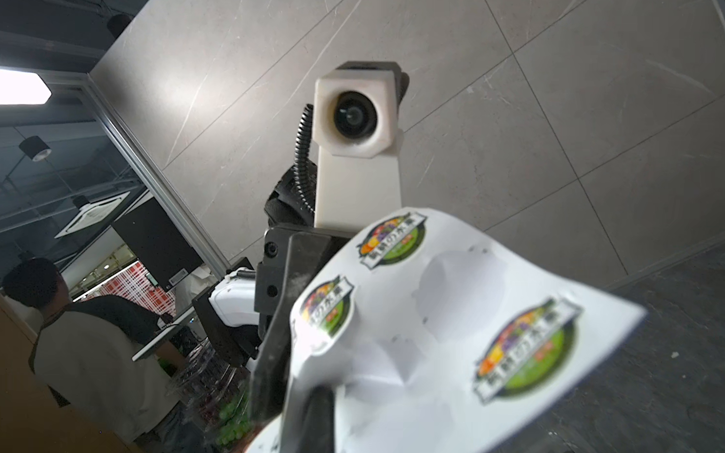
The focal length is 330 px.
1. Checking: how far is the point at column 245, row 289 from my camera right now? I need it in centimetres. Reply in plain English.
The distance from the camera to the point at column 245, row 289 comes out to 37.5 cm.
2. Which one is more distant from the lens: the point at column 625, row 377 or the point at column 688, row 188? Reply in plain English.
Out of the point at column 625, row 377 and the point at column 688, row 188, the one further from the camera is the point at column 688, row 188.
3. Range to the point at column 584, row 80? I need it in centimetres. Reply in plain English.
Relative to the camera, the point at column 584, row 80 sits at a depth of 59.1 cm.
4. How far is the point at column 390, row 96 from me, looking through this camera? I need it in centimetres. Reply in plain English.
The distance from the camera to the point at column 390, row 96 comes out to 13.2 cm.
